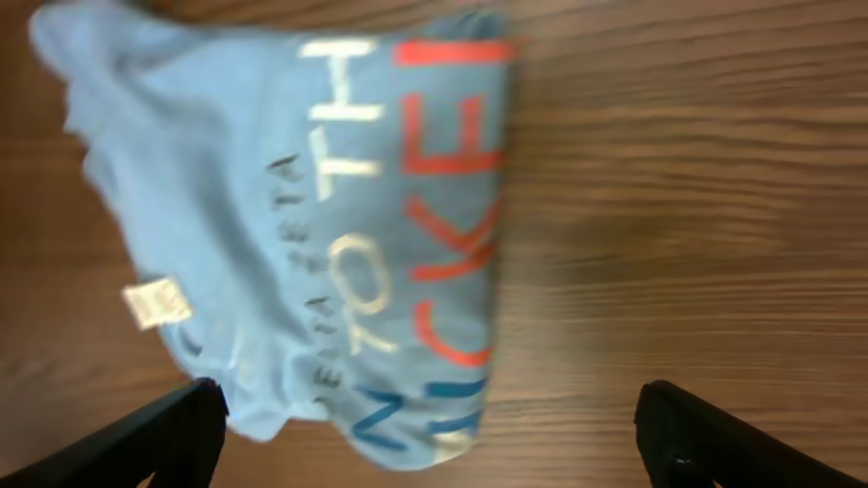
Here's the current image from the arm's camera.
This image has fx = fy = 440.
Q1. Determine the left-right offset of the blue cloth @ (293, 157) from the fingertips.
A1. 6.1cm to the left

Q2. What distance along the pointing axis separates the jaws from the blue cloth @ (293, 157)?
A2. 12.0cm

